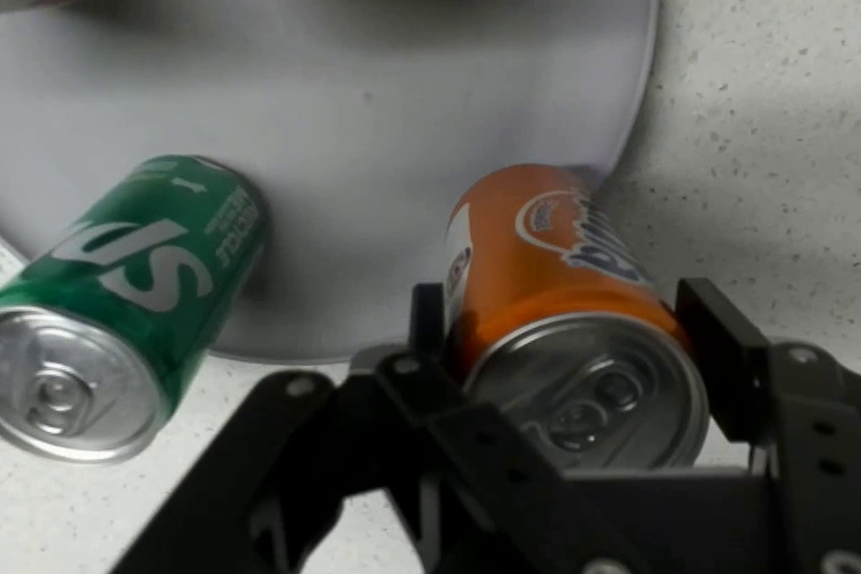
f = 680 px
How long is the can @ (85,341) in actual size? 4.3 inches
In terms of distance to the camera, which is greater: the can @ (85,341) or the round grey plate? the round grey plate
Jaw opening for the can @ (85,341)? 2.0 inches
